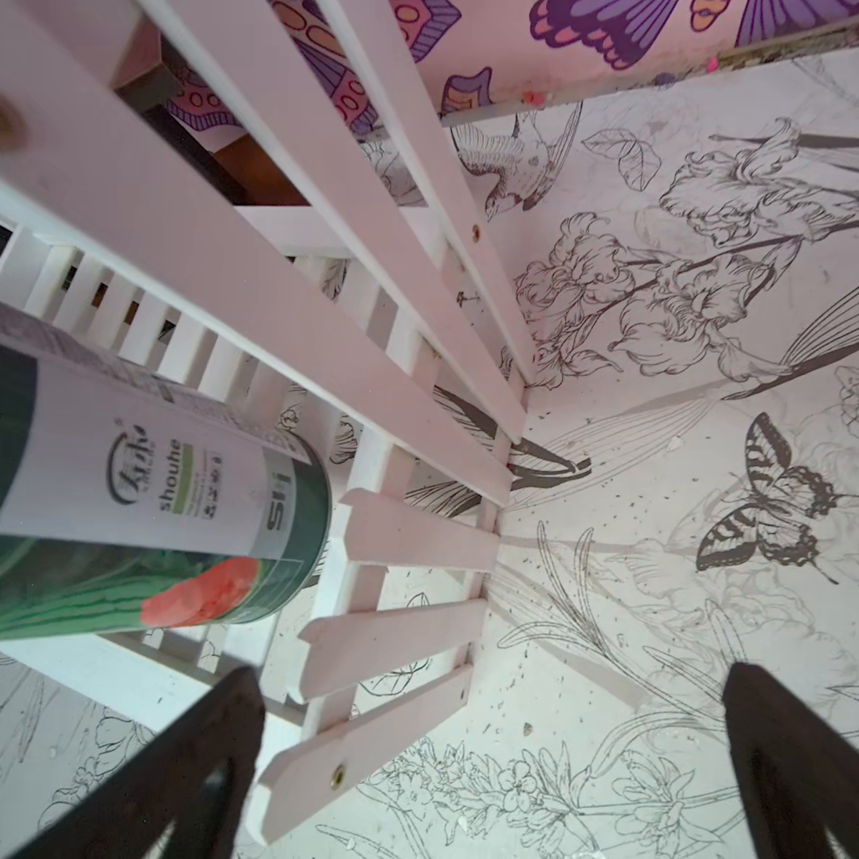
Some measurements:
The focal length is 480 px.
How much higher or lower than the tool line is the watermelon can located at (46, 493), as seen by the wrist camera? (in cm) Answer: Up: 3.2 centimeters.
Could you tell me how far to the left or right the watermelon can located at (46, 493) is from the fingers? (in cm) Answer: Left: 9.2 centimeters.
Estimate how far from the lens the watermelon can located at (46, 493) is. (in cm) Answer: 9.8 centimeters.
